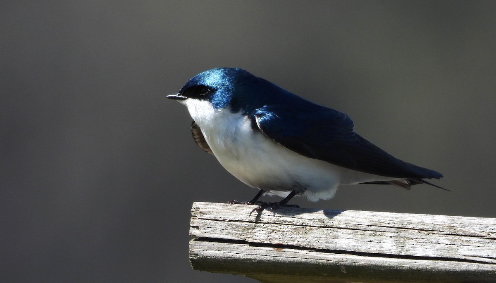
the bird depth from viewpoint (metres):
0.418
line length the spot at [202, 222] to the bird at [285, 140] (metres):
0.068
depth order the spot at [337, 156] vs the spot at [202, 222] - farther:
spot at [337, 156]
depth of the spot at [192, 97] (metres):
0.440
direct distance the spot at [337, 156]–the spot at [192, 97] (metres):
0.071
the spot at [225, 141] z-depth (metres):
0.422
